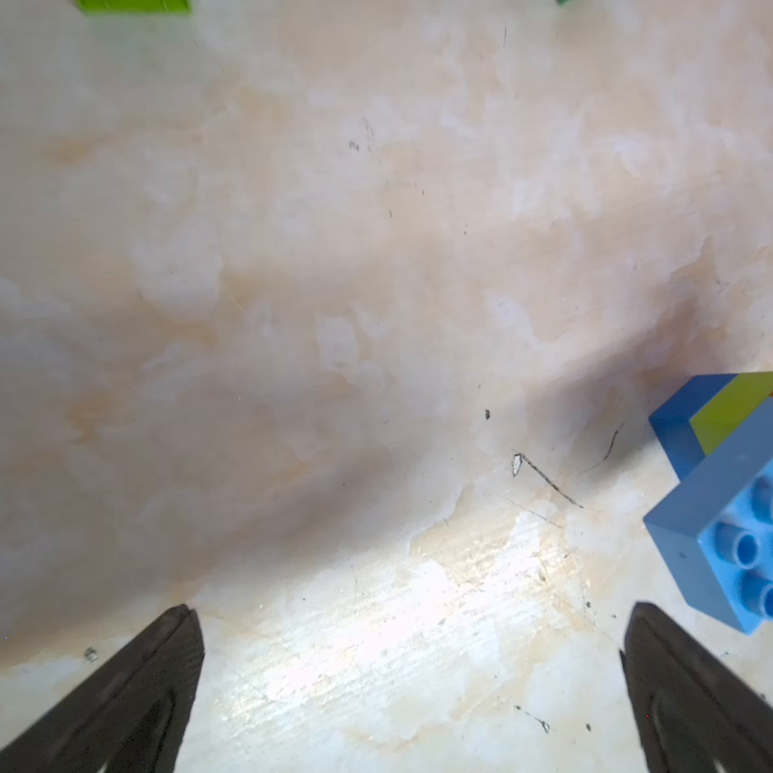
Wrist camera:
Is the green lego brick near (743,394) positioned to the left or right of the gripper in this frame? Right.
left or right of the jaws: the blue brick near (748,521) Right.
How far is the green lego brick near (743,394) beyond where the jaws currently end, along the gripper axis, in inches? 3.1 in.
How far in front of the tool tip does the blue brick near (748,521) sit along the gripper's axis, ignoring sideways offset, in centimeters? 3.0 cm.
